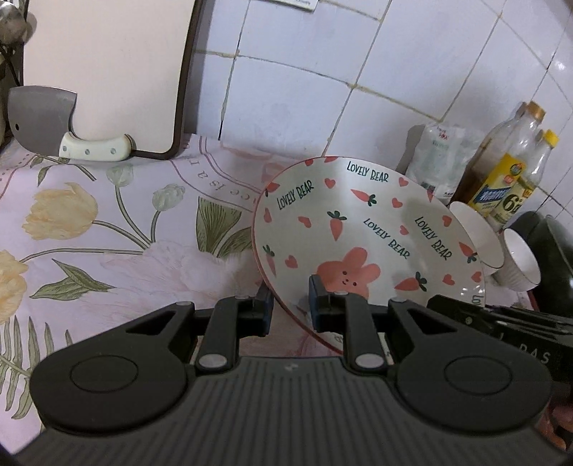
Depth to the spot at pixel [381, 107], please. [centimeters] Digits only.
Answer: 32.3
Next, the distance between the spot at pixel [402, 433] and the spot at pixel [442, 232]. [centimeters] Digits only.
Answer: 23.0
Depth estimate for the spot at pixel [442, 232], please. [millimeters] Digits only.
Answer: 227
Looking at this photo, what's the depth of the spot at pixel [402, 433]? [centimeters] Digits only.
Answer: 3.6
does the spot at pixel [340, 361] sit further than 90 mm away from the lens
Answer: No.
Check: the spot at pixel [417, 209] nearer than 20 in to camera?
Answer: Yes.
